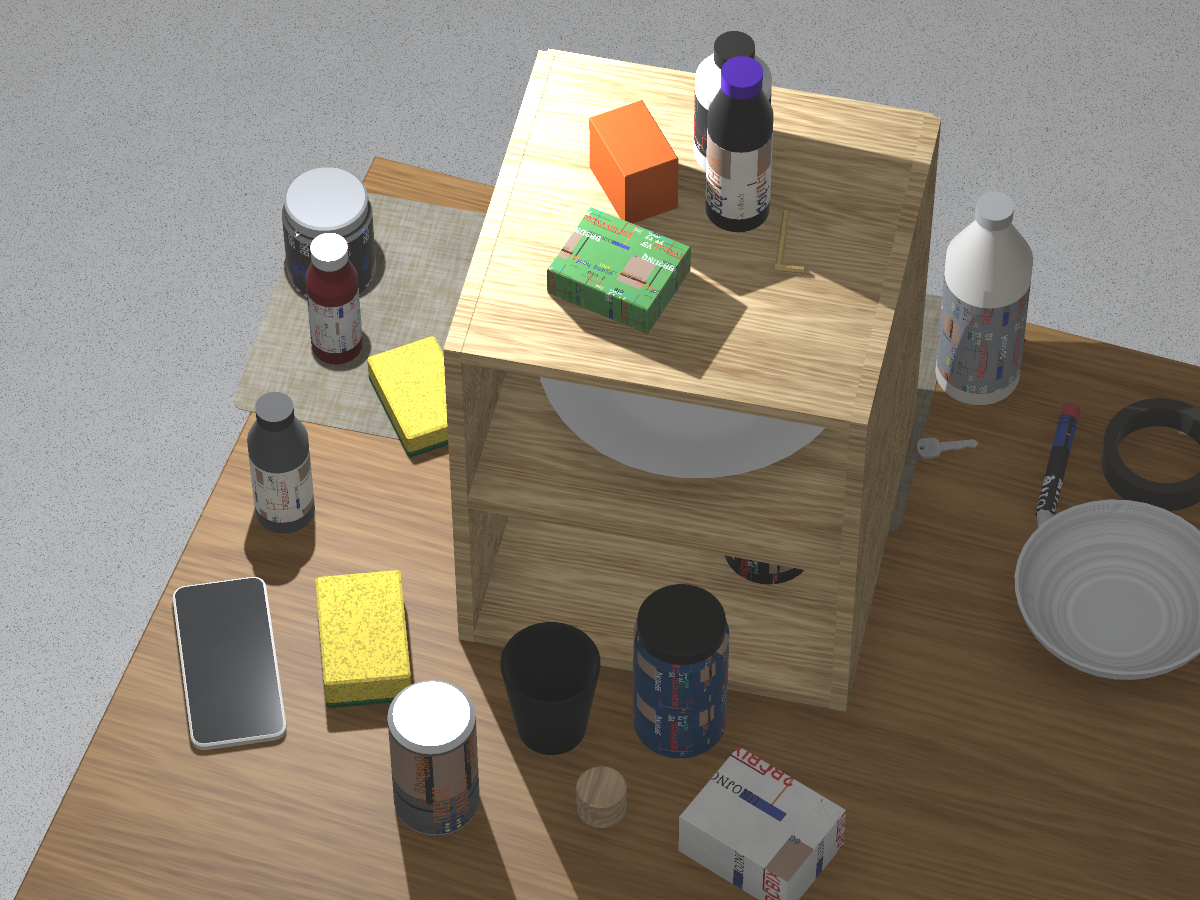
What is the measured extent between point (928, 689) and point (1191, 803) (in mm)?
224

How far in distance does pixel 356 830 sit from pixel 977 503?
1.909ft

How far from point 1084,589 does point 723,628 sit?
349 mm

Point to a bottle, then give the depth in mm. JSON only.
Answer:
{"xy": [739, 148], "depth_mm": 3135}

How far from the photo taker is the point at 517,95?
4.649 meters

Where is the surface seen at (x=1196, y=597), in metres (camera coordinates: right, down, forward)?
(0.472, 0.117, 3.442)

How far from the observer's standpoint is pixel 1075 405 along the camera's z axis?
3559 millimetres

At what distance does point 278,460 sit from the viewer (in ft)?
11.239

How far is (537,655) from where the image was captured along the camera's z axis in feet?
11.031

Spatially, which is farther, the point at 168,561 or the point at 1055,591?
the point at 168,561

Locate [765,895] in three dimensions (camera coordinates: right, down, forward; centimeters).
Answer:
(12.5, 33.6, 328.1)

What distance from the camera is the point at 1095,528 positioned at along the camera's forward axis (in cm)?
347.2

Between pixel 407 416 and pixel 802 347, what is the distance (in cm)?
49.9

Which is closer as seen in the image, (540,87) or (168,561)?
(540,87)

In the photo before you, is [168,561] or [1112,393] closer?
[1112,393]

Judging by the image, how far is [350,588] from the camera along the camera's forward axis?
11.240 ft

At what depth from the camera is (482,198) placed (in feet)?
12.188

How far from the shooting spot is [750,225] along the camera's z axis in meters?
3.206

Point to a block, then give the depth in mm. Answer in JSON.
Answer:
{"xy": [633, 162], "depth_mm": 3176}
